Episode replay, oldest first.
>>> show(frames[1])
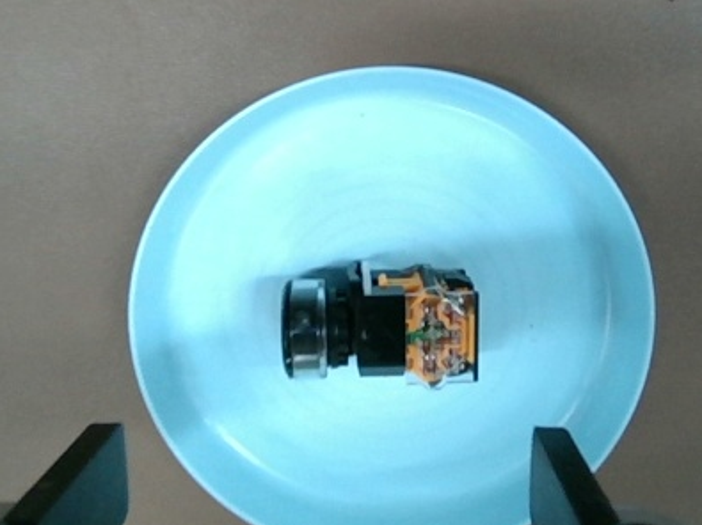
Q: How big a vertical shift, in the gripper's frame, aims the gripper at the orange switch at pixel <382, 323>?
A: 1.7 cm up
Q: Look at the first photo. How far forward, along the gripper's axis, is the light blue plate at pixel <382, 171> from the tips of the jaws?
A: roughly 8.8 cm
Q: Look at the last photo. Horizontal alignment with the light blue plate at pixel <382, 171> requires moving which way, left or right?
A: right
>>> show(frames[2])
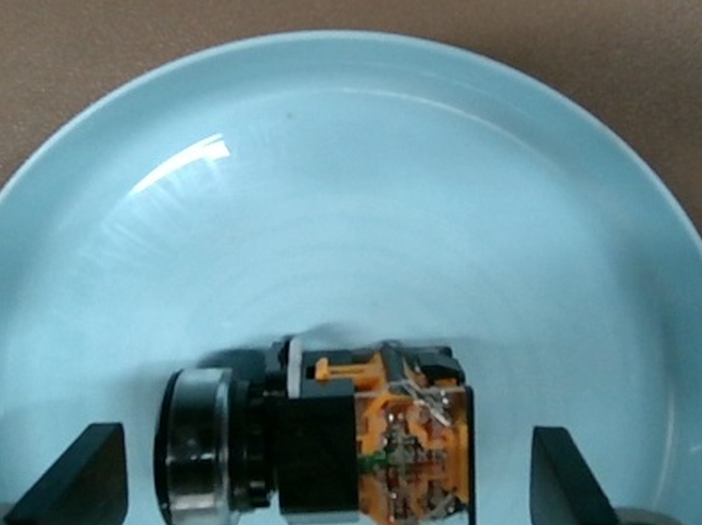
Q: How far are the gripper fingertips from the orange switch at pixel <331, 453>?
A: roughly 2.4 cm
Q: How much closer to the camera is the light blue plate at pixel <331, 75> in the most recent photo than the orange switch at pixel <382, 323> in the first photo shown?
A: 7.9 cm
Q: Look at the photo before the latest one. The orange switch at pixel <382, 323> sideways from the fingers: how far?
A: 1.4 cm to the right
